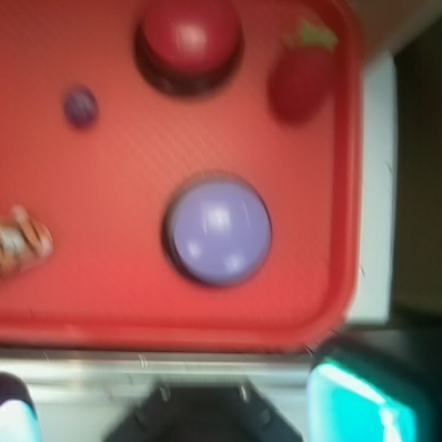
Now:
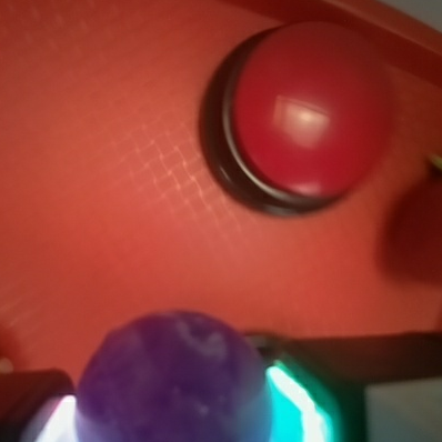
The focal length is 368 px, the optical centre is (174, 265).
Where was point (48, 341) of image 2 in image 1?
[72, 214]
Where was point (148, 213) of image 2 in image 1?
[116, 118]
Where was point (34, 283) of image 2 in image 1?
[57, 177]
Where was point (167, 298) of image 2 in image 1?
[141, 168]
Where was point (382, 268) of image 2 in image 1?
[277, 118]
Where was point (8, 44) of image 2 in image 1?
[16, 45]
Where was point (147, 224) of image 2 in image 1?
[117, 125]
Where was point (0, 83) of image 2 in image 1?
[16, 66]
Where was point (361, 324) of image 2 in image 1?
[276, 159]
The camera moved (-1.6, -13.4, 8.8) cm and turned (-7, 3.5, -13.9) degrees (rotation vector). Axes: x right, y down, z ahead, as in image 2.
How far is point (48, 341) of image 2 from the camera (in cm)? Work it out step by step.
Same point in image 1: (72, 214)
Lens distortion: small
Without the rotation = (72, 214) rotated by (7, -3.5, 13.9) degrees = (66, 139)
Parallax in y = 139 - 341 = -202 px
Pixels from centre = 139 - 265 = -126 px
Depth = (focal length * move down - pixels from centre * move ahead) / parallax = (368 * (-13.4) - (-126) * 8.8) / (-202) = (-4931.2 - (-1108.8)) / (-202) = -3822.4 / (-202) = 18.9 cm
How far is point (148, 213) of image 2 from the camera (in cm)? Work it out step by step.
Same point in image 1: (116, 118)
Lens distortion: small
Without the rotation = (116, 118) rotated by (7, -3.5, 13.9) degrees = (134, 48)
Parallax in y = 48 - 213 = -165 px
Pixels from centre = 48 - 265 = -217 px
Depth = (focal length * move down - pixels from centre * move ahead) / parallax = (368 * (-13.4) - (-217) * 8.8) / (-165) = (-4931.2 - (-1909.6)) / (-165) = -3021.6 / (-165) = 18.3 cm
